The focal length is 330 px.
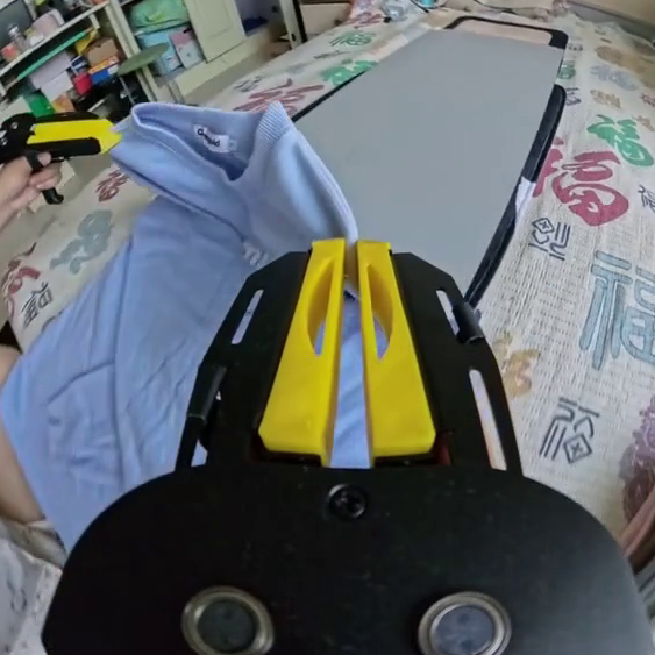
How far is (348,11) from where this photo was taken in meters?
1.19

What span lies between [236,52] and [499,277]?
9.495 feet

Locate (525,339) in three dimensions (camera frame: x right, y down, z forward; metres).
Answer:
(0.229, 0.023, 0.345)

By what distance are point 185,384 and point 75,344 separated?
0.846 feet

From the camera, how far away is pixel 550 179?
0.42 m

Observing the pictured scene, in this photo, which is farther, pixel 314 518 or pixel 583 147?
pixel 583 147

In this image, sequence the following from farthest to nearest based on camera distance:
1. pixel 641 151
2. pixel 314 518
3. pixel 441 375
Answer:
pixel 641 151 > pixel 441 375 > pixel 314 518

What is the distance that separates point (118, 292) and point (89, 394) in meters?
0.17

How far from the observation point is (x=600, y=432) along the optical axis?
0.28 m

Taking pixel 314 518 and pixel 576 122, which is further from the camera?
pixel 576 122

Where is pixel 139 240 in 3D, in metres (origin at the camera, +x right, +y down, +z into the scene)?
(-0.339, -0.139, 0.521)

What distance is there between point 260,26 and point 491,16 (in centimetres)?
230.0

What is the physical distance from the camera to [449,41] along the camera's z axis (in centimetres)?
71.4

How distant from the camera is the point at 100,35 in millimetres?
1422

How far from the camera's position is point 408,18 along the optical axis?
0.90 meters

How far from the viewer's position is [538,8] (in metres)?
0.76

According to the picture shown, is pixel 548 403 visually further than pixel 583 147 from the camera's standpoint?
No

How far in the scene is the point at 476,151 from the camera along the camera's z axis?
0.47m

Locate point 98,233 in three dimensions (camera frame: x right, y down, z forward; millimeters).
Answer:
(-518, -181, 619)

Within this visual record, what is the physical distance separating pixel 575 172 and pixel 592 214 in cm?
10.3

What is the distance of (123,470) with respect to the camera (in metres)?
0.36

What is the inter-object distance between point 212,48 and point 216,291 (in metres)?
2.64

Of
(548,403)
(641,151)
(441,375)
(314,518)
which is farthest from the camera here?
(641,151)
